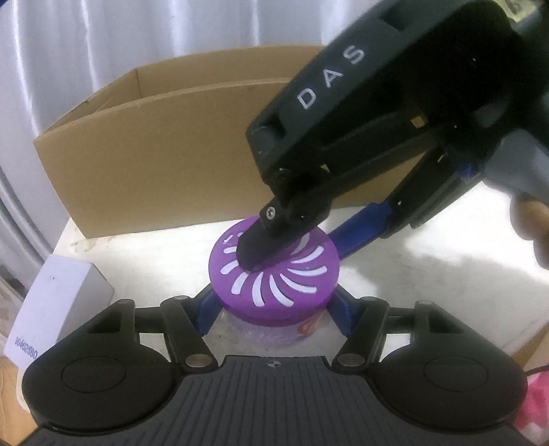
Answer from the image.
Say the depth of the white box seen at [58, 309].
Around 11.8 cm.

Can you see whether the spot at pixel [141, 325] or the purple-lidded jar seen at [275, 271] is farther from the camera?
That's the purple-lidded jar seen at [275, 271].

Tell me the distance between the camera and the spot at pixel [276, 349].
Approximately 14.1 cm.

Could you tell me how far apart the purple-lidded jar seen at [275, 271] and the white box seen at [58, 309] really are?
That's roughly 14.2 cm.

How far off is the spot at pixel [340, 214] from the spot at pixel [198, 355]?
Close to 17.8 cm.

